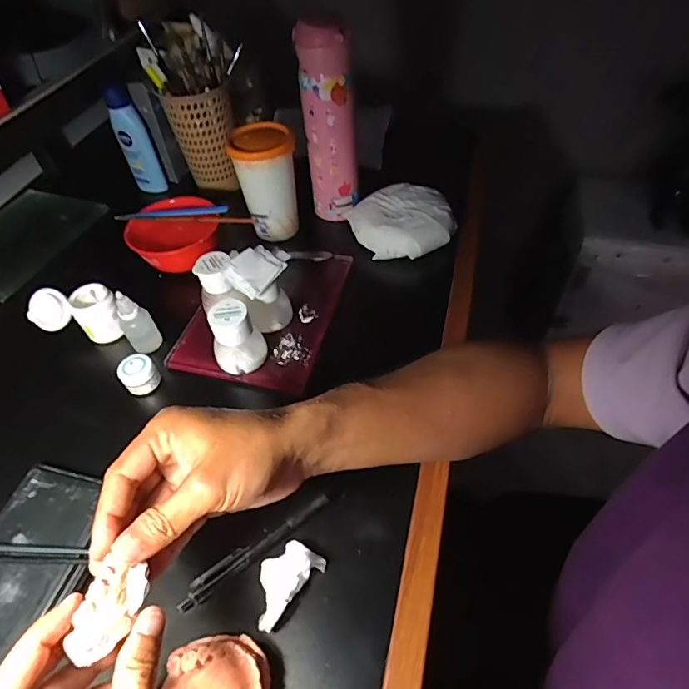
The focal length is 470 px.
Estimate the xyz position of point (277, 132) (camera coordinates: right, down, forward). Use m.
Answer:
(-0.078, -0.246, 0.543)

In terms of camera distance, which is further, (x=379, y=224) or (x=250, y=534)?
(x=379, y=224)

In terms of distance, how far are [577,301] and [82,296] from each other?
3.299ft

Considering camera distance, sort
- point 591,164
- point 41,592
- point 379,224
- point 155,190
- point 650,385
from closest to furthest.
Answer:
point 650,385, point 41,592, point 379,224, point 155,190, point 591,164

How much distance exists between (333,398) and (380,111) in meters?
0.497

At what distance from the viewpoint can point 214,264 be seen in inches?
18.66

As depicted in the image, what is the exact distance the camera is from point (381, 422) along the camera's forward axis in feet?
1.093

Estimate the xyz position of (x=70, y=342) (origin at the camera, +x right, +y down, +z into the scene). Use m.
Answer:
(-0.309, -0.002, 0.527)

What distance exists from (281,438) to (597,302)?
3.297 ft

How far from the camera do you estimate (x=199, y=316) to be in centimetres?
50.9

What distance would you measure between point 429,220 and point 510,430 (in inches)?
11.00

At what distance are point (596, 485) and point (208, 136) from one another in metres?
0.763

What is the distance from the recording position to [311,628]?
32.6cm

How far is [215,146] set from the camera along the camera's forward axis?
62.3 cm

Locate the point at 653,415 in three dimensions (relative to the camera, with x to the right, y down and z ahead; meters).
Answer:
(0.201, 0.046, 0.305)

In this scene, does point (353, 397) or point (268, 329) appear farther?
point (268, 329)

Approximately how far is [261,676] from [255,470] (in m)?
0.130

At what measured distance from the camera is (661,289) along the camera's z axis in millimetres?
996

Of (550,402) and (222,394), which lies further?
(222,394)

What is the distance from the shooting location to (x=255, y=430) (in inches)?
11.49

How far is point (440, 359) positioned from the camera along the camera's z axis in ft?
1.209

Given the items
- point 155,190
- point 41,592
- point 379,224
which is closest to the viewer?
point 41,592

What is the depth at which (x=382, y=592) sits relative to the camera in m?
0.342
